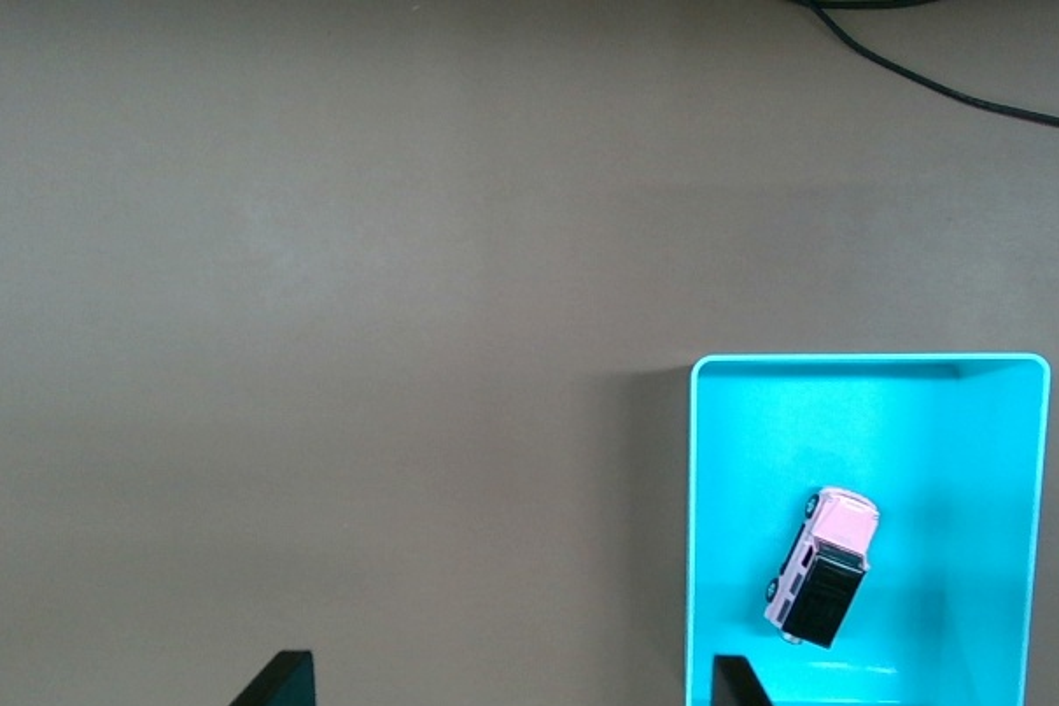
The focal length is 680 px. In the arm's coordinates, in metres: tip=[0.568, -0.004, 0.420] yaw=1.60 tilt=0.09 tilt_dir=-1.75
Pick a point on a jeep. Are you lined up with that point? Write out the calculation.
Jeep: pixel (823, 564)
Spot straight below the gripper: (589, 444)
Gap right in the picture ≈ 0.184 m
Gap up in the picture ≈ -0.088 m
Picture right, in the arm's axes = (cos(yaw), sin(yaw)) = (cos(1.60), sin(1.60)) = (-0.029, 1.000)
Picture up, in the arm's axes = (-sin(yaw), cos(yaw)) = (-1.000, -0.029)
Move = gap right × picture right + gap up × picture up = 0.184 × (-0.029, 1.000) + (-0.088) × (-1.000, -0.029) = (0.083, 0.187) m
Target = tip + move = (0.568, -0.004) + (0.083, 0.187) = (0.651, 0.183) m
Length of the move = √(0.083² + 0.187²) = 0.205 m
Lined up (within 0.02 m)? 0.205 ≥ 0.02, so no
